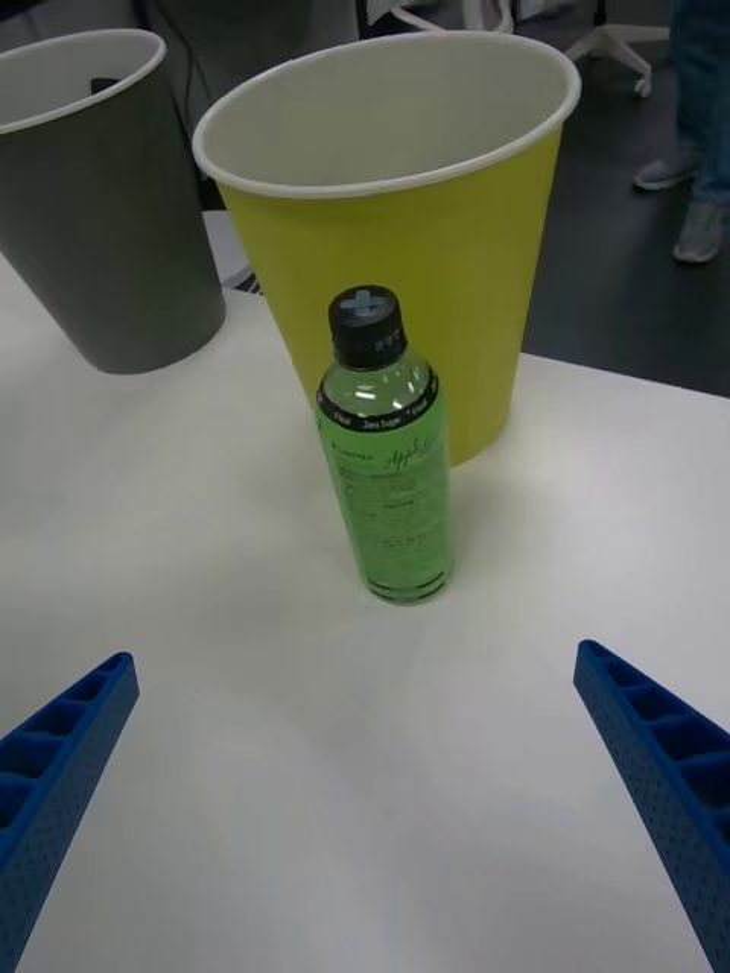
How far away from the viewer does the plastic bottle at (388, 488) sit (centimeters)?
Approx. 28.7 centimeters
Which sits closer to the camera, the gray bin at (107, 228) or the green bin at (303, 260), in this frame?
The green bin
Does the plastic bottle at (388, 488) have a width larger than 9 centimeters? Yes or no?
No
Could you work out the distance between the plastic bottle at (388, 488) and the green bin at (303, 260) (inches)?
Approx. 5.0 inches
